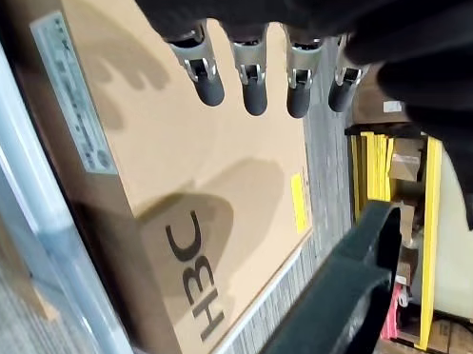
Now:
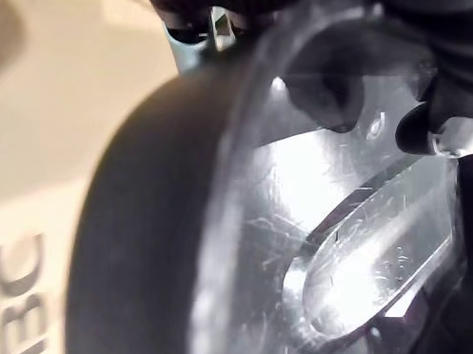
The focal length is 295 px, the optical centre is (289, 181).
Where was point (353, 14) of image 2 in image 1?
moved
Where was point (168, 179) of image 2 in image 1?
moved
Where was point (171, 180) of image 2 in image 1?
moved
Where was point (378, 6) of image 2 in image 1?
on the gripper
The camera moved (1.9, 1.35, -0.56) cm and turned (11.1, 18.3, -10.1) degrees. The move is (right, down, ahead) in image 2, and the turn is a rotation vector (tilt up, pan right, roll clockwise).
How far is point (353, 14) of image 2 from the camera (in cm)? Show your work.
Match in image 1: it moved, so can't triangulate
Depth by eye ≈ 6.0 cm
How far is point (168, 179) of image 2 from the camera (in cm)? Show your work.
Match in image 1: it moved, so can't triangulate
Depth by eye ≈ 6.3 cm
